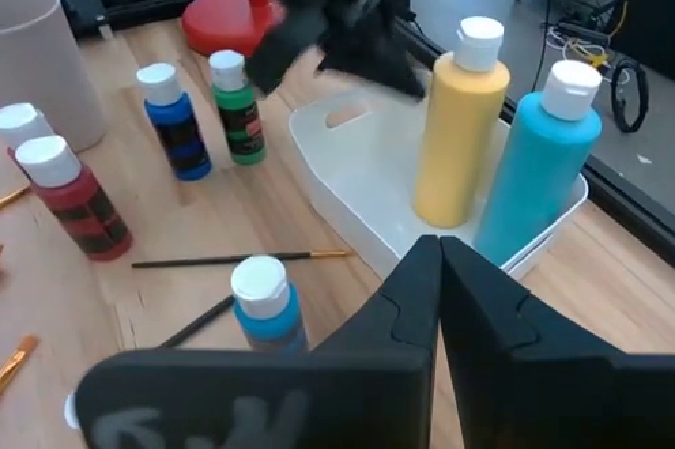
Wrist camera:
A grasp on the yellow bottle at (x=456, y=125) requires a jaw opening of about 0.04 m.
The camera sees the light-blue bottle at (x=545, y=163) at a depth of 0.26 m.
